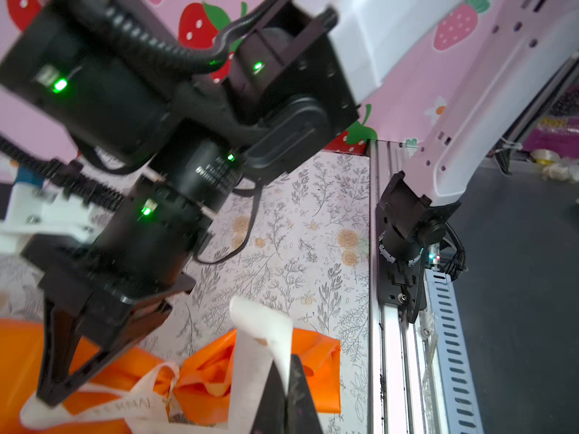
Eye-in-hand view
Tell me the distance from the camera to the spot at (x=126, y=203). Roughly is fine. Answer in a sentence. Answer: The estimated depth of the spot at (x=126, y=203) from the camera is 16cm.
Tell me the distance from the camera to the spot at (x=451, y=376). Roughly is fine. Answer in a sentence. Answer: The estimated depth of the spot at (x=451, y=376) from the camera is 31cm.
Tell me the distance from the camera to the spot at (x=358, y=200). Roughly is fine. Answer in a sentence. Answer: The estimated depth of the spot at (x=358, y=200) from the camera is 51cm.
